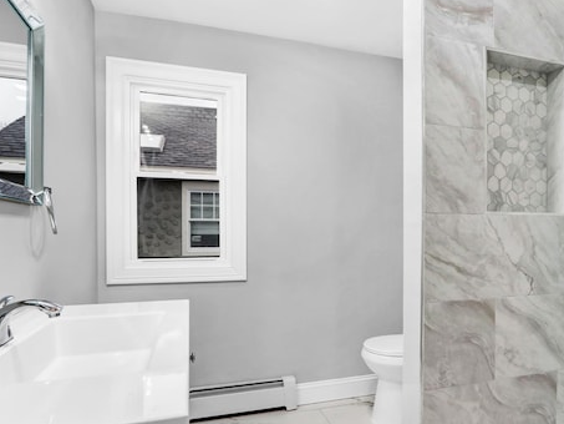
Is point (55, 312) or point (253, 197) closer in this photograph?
point (55, 312)

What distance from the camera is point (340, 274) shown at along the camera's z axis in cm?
264

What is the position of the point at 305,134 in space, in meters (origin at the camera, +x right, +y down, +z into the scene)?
(0.18, -0.54, 2.64)

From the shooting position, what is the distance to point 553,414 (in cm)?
134

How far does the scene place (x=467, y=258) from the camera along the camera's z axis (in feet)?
4.21

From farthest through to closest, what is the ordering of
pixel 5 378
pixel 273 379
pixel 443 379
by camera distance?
pixel 273 379 > pixel 443 379 > pixel 5 378

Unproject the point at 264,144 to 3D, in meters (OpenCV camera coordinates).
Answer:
(-0.10, -0.45, 2.58)

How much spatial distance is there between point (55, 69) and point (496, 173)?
1872 millimetres

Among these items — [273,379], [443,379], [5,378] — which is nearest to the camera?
[5,378]

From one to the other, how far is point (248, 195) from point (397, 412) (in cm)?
164

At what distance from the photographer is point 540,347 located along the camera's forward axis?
1.34m

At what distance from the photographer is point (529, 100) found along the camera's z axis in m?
1.48

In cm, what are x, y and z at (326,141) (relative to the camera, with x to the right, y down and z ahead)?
(33, -50, 266)

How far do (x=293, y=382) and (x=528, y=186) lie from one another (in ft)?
6.03

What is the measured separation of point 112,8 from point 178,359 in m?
2.30

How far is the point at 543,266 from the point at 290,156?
1692mm

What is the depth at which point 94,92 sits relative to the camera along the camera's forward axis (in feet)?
7.89

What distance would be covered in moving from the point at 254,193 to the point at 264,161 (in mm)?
230

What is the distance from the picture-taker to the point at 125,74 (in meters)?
2.45

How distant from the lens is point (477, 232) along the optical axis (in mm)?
1300

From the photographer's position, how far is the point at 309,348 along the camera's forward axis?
101 inches

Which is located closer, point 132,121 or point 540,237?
point 540,237

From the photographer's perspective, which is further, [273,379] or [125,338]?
[273,379]
